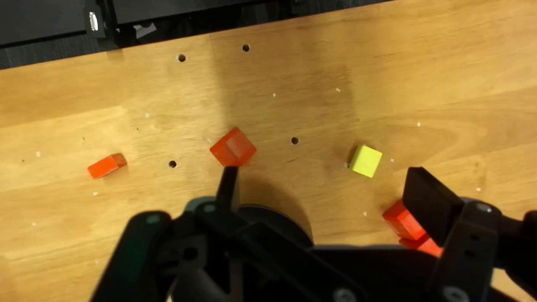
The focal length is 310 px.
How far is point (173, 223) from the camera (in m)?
0.112
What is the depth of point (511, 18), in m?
0.406
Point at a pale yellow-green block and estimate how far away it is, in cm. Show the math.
Location: (366, 160)
Edge pixels: (360, 173), (371, 148)
Apparent size = √((371 - 360)² + (173 - 148)²) = 27 px
Physical size ≈ 3.4 cm
Distance = focal length · physical size / apparent size = 310 · 3.4 / 27 = 39.0 cm
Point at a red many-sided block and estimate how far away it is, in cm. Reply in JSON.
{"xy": [114, 162], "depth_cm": 35.8}
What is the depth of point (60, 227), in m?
0.388
